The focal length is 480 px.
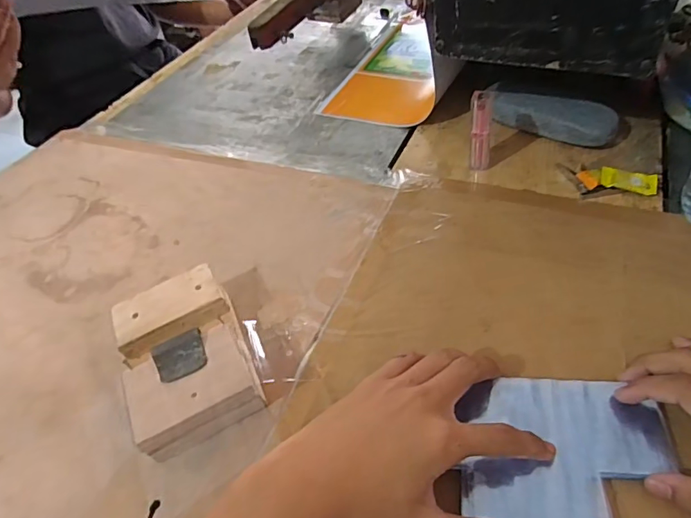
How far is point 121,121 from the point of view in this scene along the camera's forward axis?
673mm

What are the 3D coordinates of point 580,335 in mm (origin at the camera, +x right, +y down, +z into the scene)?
(180, 58, 344)

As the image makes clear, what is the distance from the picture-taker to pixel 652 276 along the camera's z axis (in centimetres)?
37.3

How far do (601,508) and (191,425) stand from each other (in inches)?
10.08

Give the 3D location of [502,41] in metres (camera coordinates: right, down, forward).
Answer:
(0.146, -0.201, 0.417)

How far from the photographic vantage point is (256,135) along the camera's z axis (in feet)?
1.997

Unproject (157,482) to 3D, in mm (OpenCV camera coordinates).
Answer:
(-118, 144, 335)

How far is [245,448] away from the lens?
0.341m

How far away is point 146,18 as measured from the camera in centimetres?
111.5

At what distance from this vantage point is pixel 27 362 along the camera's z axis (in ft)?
1.384

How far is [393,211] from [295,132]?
20.6 centimetres

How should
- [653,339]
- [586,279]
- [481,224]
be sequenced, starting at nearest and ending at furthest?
[653,339] → [586,279] → [481,224]

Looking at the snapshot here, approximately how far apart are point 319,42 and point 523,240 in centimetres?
53.8

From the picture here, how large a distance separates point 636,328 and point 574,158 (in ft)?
0.714

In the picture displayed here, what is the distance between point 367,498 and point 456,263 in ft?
0.703

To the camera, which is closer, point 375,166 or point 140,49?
point 375,166

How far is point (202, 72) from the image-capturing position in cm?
74.5

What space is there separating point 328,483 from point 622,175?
39.2cm

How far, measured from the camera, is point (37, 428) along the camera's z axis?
0.383 m

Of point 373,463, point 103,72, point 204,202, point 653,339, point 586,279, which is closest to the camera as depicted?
point 373,463

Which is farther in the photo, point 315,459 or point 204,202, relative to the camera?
point 204,202

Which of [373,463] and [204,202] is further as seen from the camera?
[204,202]

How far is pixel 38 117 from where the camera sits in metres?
1.067
